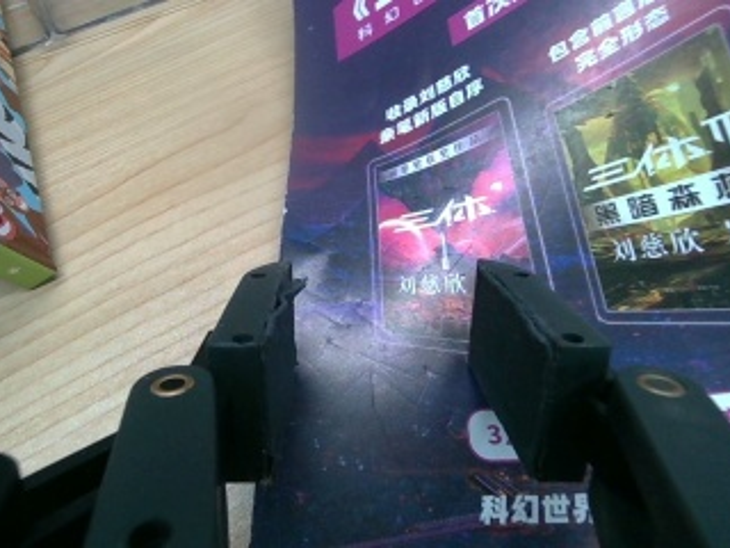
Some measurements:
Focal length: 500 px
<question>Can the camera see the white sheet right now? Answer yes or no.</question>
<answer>no</answer>
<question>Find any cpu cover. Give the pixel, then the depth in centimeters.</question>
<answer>not in frame</answer>
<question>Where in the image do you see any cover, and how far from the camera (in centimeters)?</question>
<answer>[539, 172], 12.1 cm</answer>
